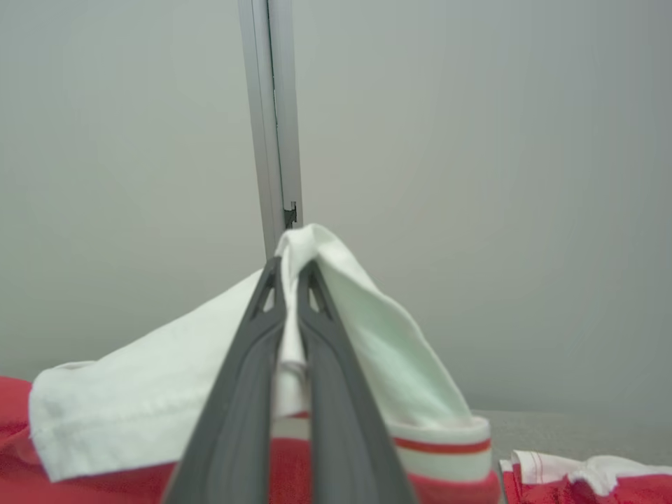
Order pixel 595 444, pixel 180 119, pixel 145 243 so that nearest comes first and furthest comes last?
pixel 595 444, pixel 180 119, pixel 145 243

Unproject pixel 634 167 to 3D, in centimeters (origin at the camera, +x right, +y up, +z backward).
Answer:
(40.0, 11.4, -49.2)

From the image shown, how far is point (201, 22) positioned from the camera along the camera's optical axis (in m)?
0.449

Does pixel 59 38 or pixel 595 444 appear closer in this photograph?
pixel 595 444

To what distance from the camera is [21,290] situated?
2.124 ft

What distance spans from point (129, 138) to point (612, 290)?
0.795 m

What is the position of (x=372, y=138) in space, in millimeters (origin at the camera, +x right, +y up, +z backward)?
(51, 163, -498)

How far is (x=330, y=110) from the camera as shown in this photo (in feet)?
1.598

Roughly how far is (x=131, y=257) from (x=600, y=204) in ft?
2.488

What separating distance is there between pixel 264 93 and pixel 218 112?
7.6 cm

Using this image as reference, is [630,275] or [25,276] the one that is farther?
[25,276]

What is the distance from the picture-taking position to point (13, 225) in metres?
0.590

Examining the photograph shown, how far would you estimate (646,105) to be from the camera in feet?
1.518

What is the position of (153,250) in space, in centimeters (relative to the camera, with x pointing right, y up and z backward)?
(-33.2, 0.3, -58.8)

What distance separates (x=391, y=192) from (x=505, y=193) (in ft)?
0.519

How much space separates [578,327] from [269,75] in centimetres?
62.0

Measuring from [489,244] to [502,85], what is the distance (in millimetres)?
222

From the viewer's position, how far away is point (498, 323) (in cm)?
59.8

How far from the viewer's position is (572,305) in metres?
0.575

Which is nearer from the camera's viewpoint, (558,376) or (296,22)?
(296,22)

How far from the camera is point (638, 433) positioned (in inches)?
13.44

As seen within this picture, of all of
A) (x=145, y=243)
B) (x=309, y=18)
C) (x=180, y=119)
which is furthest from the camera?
(x=145, y=243)

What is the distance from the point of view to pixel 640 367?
60.7cm
